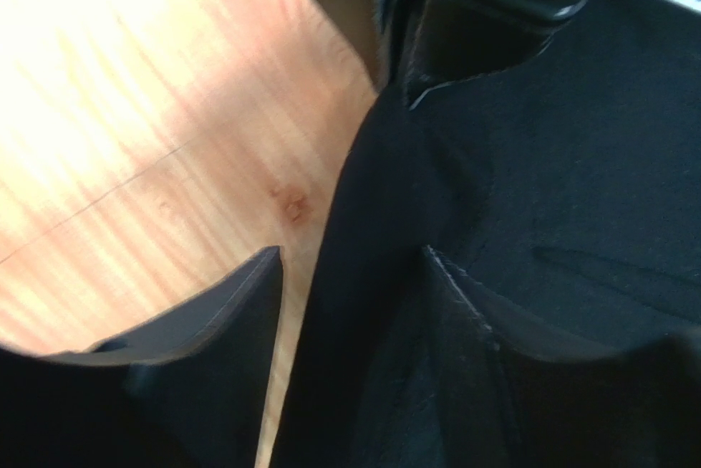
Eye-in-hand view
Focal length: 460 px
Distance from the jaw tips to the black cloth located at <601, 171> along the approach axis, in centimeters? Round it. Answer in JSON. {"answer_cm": 4}
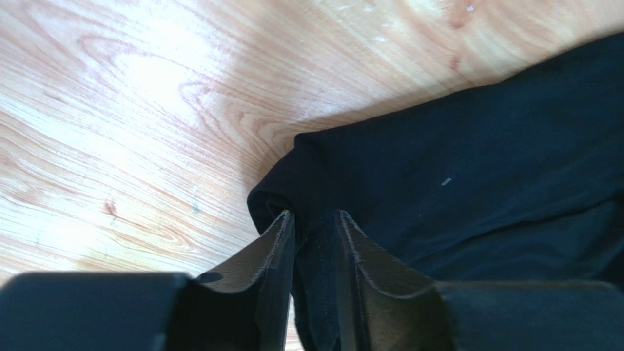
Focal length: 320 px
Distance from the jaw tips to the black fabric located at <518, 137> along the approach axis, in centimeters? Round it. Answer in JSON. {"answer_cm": 7}
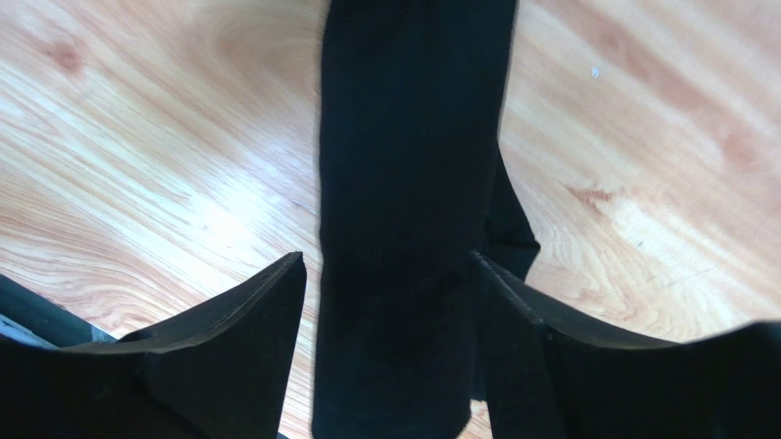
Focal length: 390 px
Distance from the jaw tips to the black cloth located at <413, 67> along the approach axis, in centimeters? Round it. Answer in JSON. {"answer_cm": 9}
